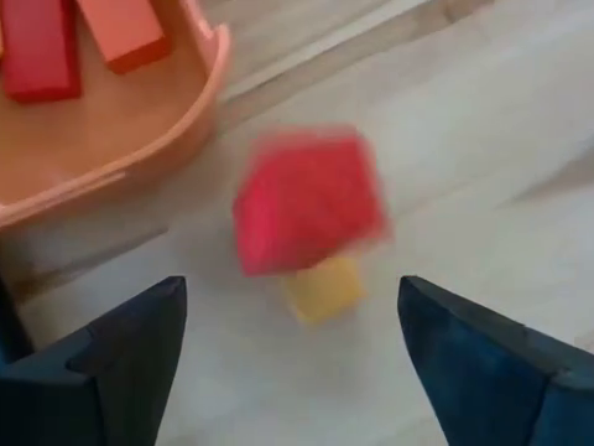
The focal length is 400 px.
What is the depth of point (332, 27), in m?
0.197
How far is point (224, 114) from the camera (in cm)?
19.7
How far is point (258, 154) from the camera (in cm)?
19.6
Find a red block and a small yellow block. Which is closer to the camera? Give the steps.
Red block: pixel (308, 197), depth ~ 10.0 cm
Small yellow block: pixel (322, 291), depth ~ 18.2 cm
Compare the depths: 10.0 < 18.2
Closer: red block
